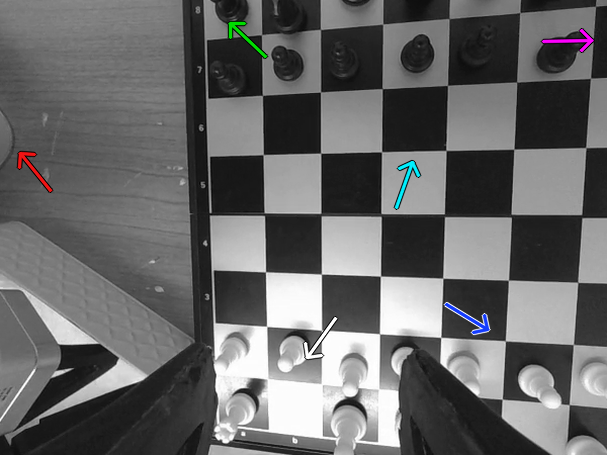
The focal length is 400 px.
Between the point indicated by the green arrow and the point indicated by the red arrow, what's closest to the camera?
The point indicated by the green arrow
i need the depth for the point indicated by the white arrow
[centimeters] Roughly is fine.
22 cm
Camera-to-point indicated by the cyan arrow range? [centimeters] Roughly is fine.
20 cm
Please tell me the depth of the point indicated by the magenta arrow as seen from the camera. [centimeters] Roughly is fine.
18 cm
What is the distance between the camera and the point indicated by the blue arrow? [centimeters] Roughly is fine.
20 cm
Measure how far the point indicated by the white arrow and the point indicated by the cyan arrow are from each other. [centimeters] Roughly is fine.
12 cm
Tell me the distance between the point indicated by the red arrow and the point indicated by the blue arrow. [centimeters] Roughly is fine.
31 cm
